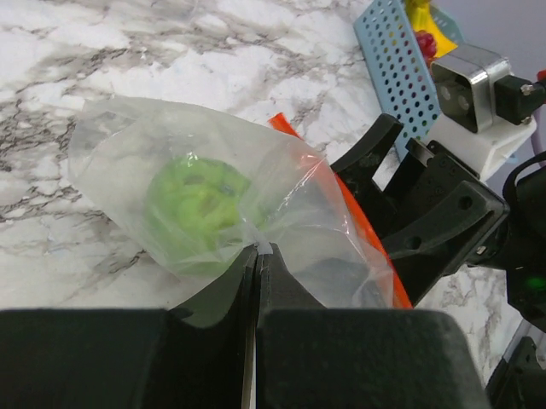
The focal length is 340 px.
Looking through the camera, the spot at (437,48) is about 51.6 centimetres away.
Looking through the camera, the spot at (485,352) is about 44.2 centimetres away.
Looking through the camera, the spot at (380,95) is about 50.3 centimetres away.
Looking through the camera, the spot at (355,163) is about 24.7 centimetres away.
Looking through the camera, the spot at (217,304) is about 8.0 centimetres away.
